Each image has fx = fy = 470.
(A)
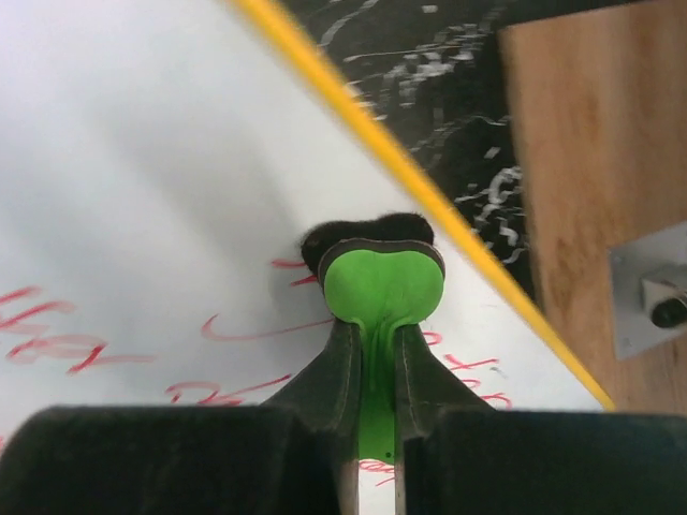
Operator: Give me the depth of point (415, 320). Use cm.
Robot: 12.6 cm.
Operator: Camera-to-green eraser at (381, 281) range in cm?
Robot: 12.5 cm.
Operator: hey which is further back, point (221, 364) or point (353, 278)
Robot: Point (221, 364).
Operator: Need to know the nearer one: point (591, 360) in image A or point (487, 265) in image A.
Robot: Point (487, 265) in image A.
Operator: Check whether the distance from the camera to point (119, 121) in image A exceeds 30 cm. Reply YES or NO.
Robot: NO.
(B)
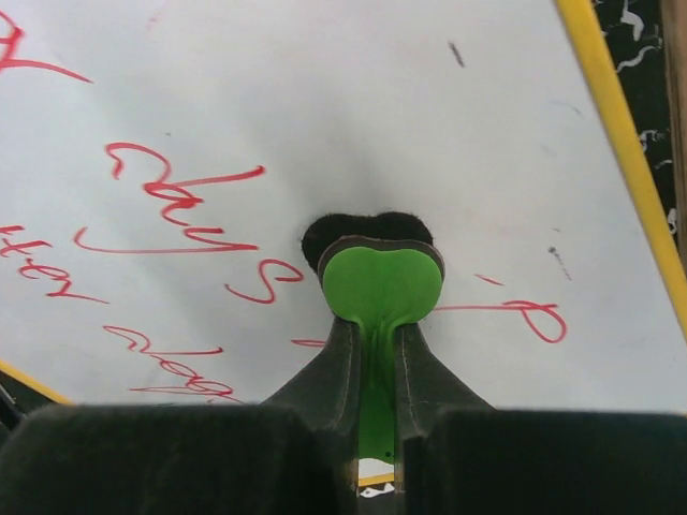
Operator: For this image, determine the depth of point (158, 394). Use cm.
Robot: 23.0 cm.
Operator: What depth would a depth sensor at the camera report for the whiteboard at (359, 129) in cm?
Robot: 12.6 cm.
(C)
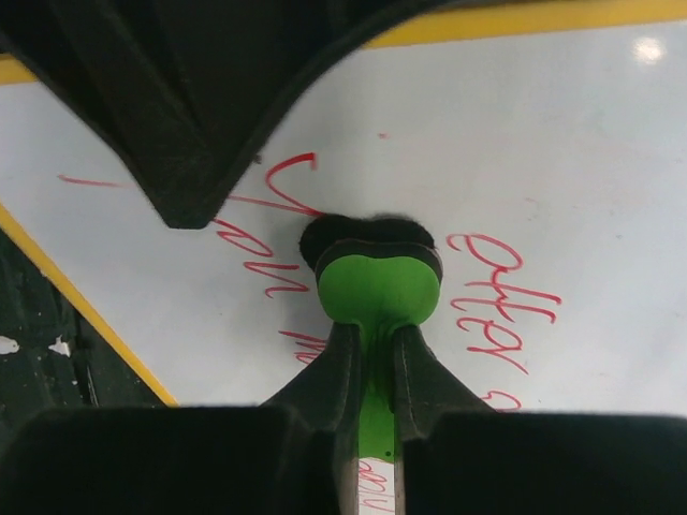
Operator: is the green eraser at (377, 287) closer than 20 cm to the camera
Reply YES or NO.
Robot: YES.
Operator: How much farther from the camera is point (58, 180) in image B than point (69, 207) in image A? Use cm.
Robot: 2.9 cm.
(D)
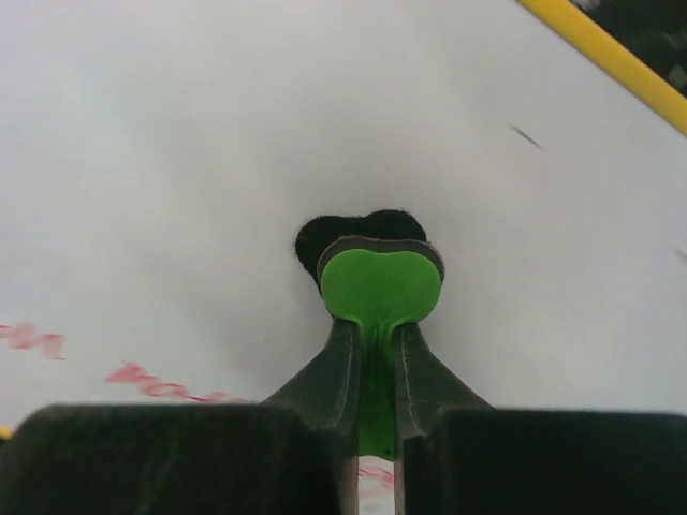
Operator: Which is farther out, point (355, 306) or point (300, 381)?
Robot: Point (355, 306).
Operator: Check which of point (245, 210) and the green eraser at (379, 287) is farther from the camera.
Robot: Point (245, 210).
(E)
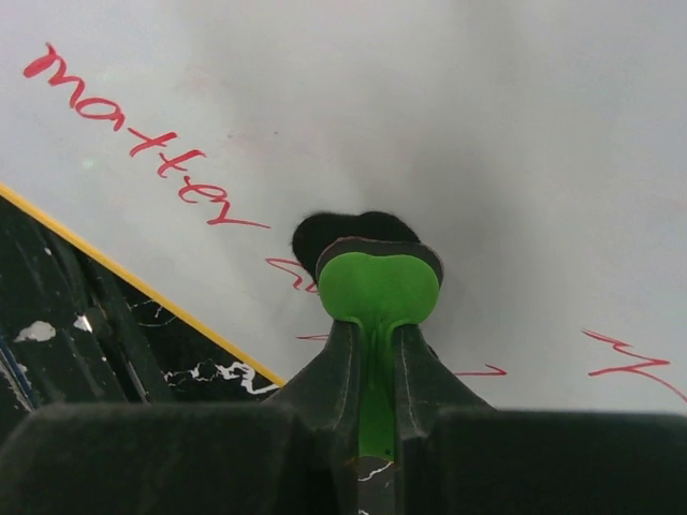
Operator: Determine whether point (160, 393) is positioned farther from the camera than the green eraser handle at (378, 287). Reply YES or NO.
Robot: YES.
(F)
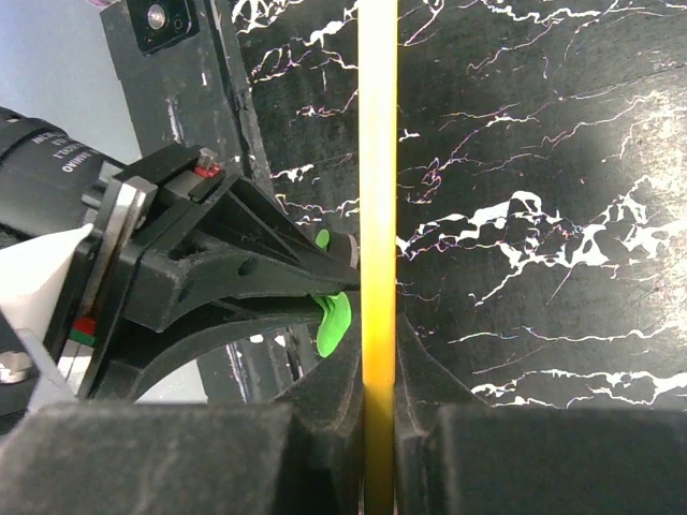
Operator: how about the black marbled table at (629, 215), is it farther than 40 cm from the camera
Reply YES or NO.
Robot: NO.
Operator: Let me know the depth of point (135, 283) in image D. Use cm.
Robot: 16.7 cm.
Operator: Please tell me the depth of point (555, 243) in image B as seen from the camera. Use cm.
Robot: 13.7 cm.
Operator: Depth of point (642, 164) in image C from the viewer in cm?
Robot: 10.5 cm.
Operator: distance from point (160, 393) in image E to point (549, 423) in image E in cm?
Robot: 29.7 cm.
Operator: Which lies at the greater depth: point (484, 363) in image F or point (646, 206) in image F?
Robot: Point (484, 363) in image F.
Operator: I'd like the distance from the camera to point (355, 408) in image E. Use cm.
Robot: 7.5 cm.
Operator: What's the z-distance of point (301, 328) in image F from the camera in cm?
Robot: 43.2 cm.
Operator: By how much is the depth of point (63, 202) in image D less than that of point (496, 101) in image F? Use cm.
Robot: 15.2 cm.
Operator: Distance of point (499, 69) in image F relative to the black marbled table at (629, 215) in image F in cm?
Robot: 12.7 cm.
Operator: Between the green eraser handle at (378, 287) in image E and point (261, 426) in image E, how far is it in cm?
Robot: 9.1 cm.
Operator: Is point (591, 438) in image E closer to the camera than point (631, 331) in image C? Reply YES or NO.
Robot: YES.
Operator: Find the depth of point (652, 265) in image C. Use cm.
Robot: 12.5 cm.
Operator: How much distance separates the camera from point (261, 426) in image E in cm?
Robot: 3.4 cm.
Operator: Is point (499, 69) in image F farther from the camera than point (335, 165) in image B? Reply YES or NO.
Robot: YES.
